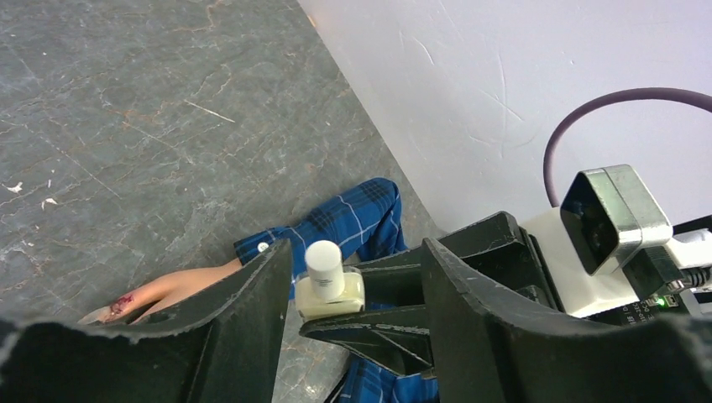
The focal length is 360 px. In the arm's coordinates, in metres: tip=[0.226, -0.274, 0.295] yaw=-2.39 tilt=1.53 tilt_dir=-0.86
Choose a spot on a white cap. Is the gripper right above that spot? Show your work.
White cap: at (322, 256)
Where the gripper would land: (325, 264)
Error right in the picture: about -0.002 m
Error up in the picture: about 0.003 m
Picture right, in the arm's axes = (cos(yaw), sin(yaw)) = (cos(-2.39), sin(-2.39)) = (-0.731, -0.683)
Picture up, in the arm's axes = (-sin(yaw), cos(yaw)) = (0.683, -0.731)
Move = error right * picture right + error up * picture up = -0.002 * (-0.731, -0.683) + 0.003 * (0.683, -0.731) = (0.004, -0.001) m
Target = tip + move = (0.226, -0.274) + (0.004, -0.001) = (0.230, -0.275) m
Length of the move = sqrt(0.004^2 + (-0.001)^2) = 0.004 m
Lined up (within 0.02 m)? 0.004 < 0.02, so yes
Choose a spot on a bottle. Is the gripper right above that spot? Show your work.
Bottle: at (330, 291)
Where the gripper would land: (325, 264)
Error right in the picture: about 0.014 m
Error up in the picture: about -0.004 m
Picture right, in the arm's axes = (cos(yaw), sin(yaw)) = (cos(-2.39), sin(-2.39)) = (-0.731, -0.683)
Picture up, in the arm's axes = (-sin(yaw), cos(yaw)) = (0.683, -0.731)
Move = error right * picture right + error up * picture up = 0.014 * (-0.731, -0.683) + (-0.004) * (0.683, -0.731) = (-0.013, -0.007) m
Target = tip + move = (0.226, -0.274) + (-0.013, -0.007) = (0.213, -0.281) m
Length of the move = sqrt((-0.013)^2 + (-0.007)^2) = 0.015 m
Lined up (within 0.02 m)? 0.015 < 0.02, so yes
